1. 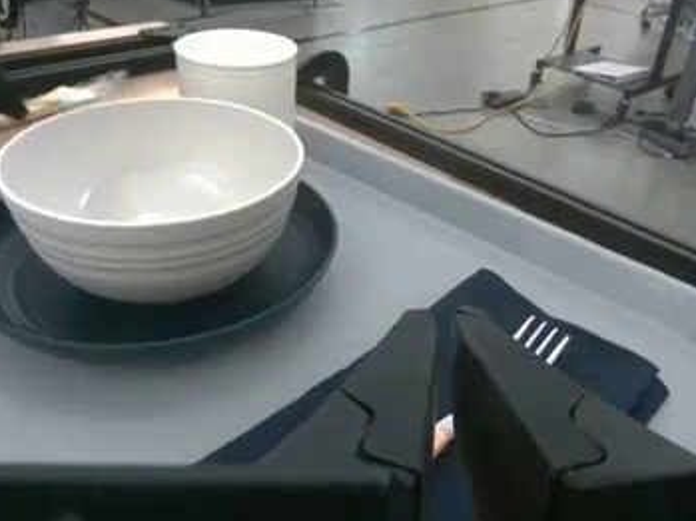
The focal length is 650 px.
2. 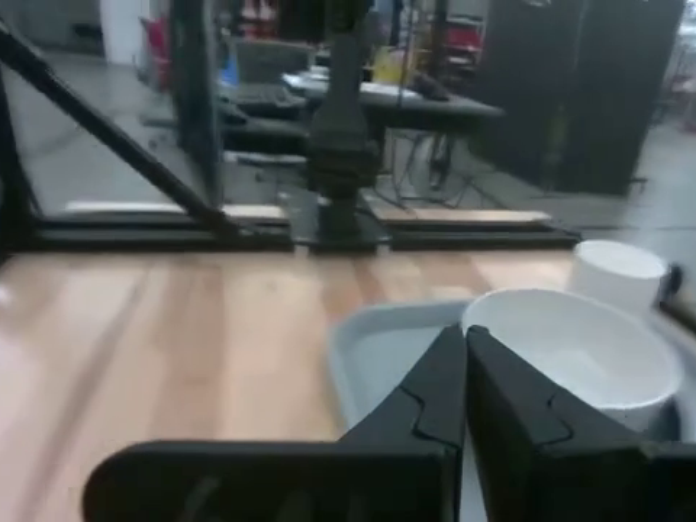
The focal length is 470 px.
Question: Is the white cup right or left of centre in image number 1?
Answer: Left.

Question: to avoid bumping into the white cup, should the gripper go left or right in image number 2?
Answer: Left.

